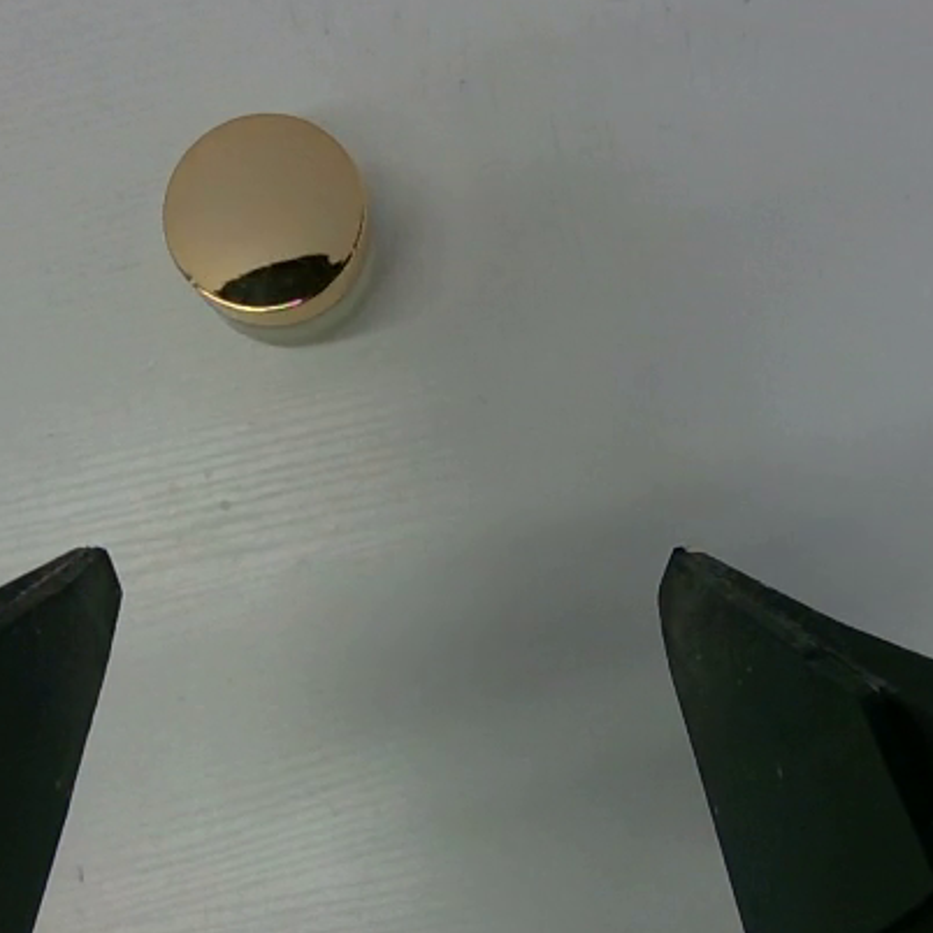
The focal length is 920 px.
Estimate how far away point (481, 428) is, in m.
0.28
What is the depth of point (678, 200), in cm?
28.4
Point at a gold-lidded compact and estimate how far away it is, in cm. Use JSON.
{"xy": [268, 221], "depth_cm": 24.1}
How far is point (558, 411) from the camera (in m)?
0.28
